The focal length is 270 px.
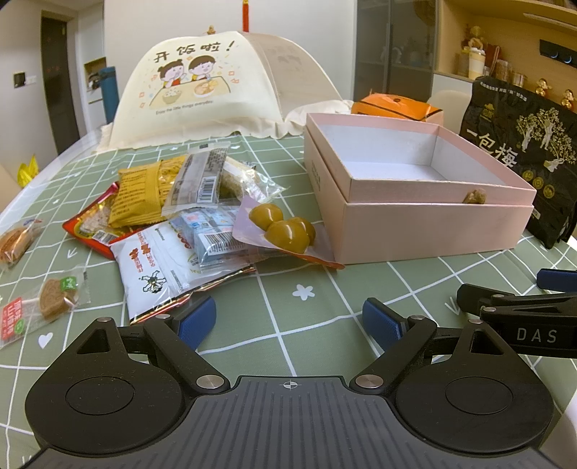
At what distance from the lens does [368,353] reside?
0.444 feet

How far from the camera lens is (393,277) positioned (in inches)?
7.15

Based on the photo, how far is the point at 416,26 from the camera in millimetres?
1050

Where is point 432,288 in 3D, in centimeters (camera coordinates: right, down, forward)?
(10.3, 3.6, 17.2)

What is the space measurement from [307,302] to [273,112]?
387 millimetres

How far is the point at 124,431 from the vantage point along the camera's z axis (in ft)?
0.125

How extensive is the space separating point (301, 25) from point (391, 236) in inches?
78.71

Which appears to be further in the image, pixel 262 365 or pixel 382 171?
pixel 382 171

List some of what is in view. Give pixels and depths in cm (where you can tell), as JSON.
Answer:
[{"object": "cream mesh food cover", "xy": [202, 90]}, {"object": "white packet", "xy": [155, 267], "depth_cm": 16.3}, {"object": "yellow packet", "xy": [139, 195], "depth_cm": 21.2}]

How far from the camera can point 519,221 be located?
184 mm

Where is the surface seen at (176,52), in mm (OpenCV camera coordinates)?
(-239, -396, 438)

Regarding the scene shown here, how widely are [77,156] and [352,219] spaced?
64.0 centimetres

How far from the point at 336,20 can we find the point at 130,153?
192.9 cm

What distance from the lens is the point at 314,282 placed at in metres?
0.180

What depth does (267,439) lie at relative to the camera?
43 mm

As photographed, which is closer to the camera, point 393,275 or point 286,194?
point 393,275

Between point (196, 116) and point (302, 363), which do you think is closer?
point (302, 363)

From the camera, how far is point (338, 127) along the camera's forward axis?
0.316 metres
